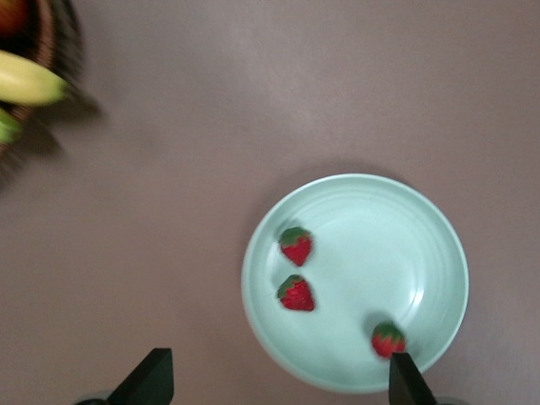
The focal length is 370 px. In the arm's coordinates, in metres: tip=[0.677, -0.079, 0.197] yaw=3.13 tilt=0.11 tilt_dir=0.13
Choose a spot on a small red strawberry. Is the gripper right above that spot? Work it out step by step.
Small red strawberry: pixel (294, 294)
Where the gripper would land: (315, 276)
Offset right in the picture ~ -0.018 m
Offset up in the picture ~ -0.012 m
Picture right, in the arm's axes = (cos(yaw), sin(yaw)) = (cos(3.13), sin(3.13)) = (-1.000, 0.012)
Picture up, in the arm's axes = (-sin(yaw), cos(yaw)) = (-0.012, -1.000)
Move = offset right * picture right + offset up * picture up = -0.018 * (-1.000, 0.012) + (-0.012) * (-0.012, -1.000) = (0.018, 0.012) m
Goal = tip + move = (0.677, -0.079) + (0.018, 0.012) = (0.695, -0.067) m
Length of the move = sqrt(0.018**2 + 0.012**2) = 0.022 m
Lined up (within 0.02 m)? 0.022 >= 0.02, so no
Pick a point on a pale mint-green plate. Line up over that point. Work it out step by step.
Pale mint-green plate: pixel (385, 261)
Where the gripper would land: (315, 276)
Offset right in the picture ~ 0.066 m
Offset up in the picture ~ 0.015 m
Picture right, in the arm's axes = (cos(yaw), sin(yaw)) = (cos(3.13), sin(3.13)) = (-1.000, 0.012)
Picture up, in the arm's axes = (-sin(yaw), cos(yaw)) = (-0.012, -1.000)
Move = offset right * picture right + offset up * picture up = 0.066 * (-1.000, 0.012) + 0.015 * (-0.012, -1.000) = (-0.066, -0.014) m
Goal = tip + move = (0.677, -0.079) + (-0.066, -0.014) = (0.611, -0.093) m
Length of the move = sqrt((-0.066)**2 + (-0.014)**2) = 0.067 m
Lined up to begin with (within 0.02 m)? 0.067 >= 0.02, so no
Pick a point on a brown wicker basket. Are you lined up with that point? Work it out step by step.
Brown wicker basket: pixel (36, 45)
Where the gripper would land: (315, 276)
Offset right in the picture ~ -0.259 m
Offset up in the picture ~ 0.222 m
Picture right, in the arm's axes = (cos(yaw), sin(yaw)) = (cos(3.13), sin(3.13)) = (-1.000, 0.012)
Picture up, in the arm's axes = (-sin(yaw), cos(yaw)) = (-0.012, -1.000)
Move = offset right * picture right + offset up * picture up = -0.259 * (-1.000, 0.012) + 0.222 * (-0.012, -1.000) = (0.256, -0.225) m
Goal = tip + move = (0.677, -0.079) + (0.256, -0.225) = (0.933, -0.304) m
Length of the move = sqrt(0.256**2 + (-0.225)**2) = 0.341 m
Lined up (within 0.02 m)? 0.341 >= 0.02, so no
